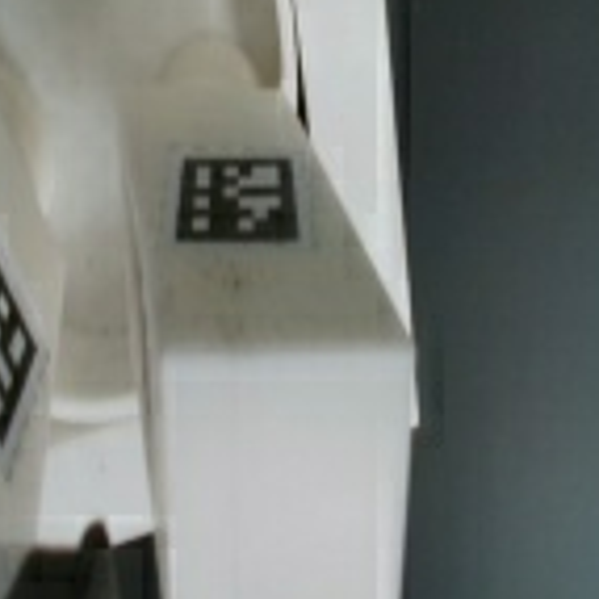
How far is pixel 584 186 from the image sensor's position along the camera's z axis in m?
0.192

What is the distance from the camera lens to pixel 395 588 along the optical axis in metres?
0.103

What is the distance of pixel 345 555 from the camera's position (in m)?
0.100

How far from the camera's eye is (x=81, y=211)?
17.8 centimetres

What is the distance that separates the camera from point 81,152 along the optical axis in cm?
17.5

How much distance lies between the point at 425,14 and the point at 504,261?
0.168 feet

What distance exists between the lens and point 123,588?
223 mm

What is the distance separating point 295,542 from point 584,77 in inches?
5.13

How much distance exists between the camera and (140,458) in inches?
7.00

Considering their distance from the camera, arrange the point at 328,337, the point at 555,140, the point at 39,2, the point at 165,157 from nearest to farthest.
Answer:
1. the point at 328,337
2. the point at 165,157
3. the point at 39,2
4. the point at 555,140

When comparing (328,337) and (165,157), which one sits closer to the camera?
(328,337)

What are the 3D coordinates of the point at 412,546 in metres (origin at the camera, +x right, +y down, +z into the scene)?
(0.038, 0.047, 0.224)

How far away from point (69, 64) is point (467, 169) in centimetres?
10.9

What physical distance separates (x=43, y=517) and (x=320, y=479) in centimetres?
11.0

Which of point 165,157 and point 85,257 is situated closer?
point 165,157

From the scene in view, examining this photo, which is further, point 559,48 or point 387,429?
point 559,48

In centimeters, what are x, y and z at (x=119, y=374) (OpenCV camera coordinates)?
(-4.6, 1.1, 17.7)

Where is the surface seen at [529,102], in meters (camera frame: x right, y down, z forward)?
(0.066, -0.032, 0.185)

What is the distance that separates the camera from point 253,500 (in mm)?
97

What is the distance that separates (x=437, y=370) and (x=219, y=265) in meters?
0.119

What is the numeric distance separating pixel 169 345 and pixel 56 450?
98mm

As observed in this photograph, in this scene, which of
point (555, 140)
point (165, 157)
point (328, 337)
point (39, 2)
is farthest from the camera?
point (555, 140)

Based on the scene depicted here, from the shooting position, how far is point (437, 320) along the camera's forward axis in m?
0.202
